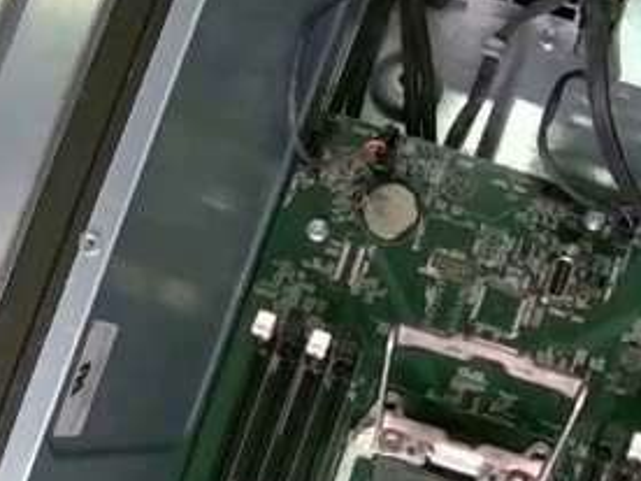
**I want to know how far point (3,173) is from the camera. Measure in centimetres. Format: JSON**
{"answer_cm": 39.1}

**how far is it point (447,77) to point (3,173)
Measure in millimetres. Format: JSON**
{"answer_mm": 185}

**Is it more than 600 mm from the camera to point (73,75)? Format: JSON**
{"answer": false}

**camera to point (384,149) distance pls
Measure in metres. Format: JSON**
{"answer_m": 0.331}

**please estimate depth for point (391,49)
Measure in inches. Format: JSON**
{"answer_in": 14.5}

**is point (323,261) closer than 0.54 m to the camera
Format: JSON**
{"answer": true}

